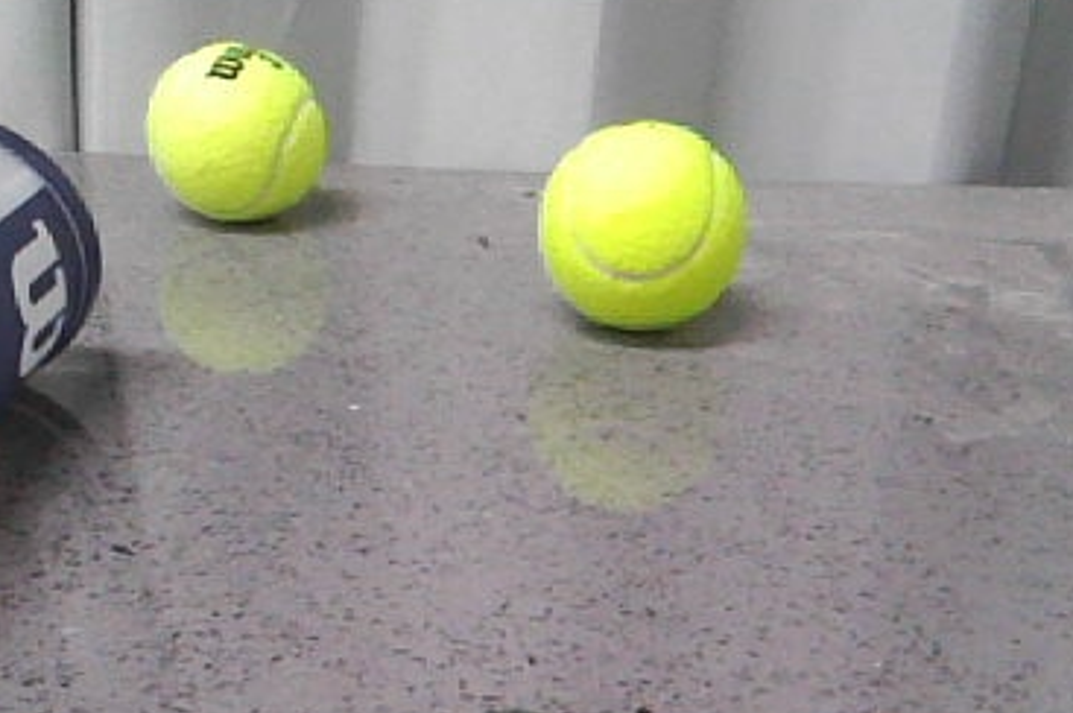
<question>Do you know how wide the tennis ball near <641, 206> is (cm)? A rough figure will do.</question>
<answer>The tennis ball near <641, 206>: about 6 cm.</answer>
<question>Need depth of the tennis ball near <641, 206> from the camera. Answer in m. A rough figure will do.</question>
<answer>0.44 m or so.</answer>
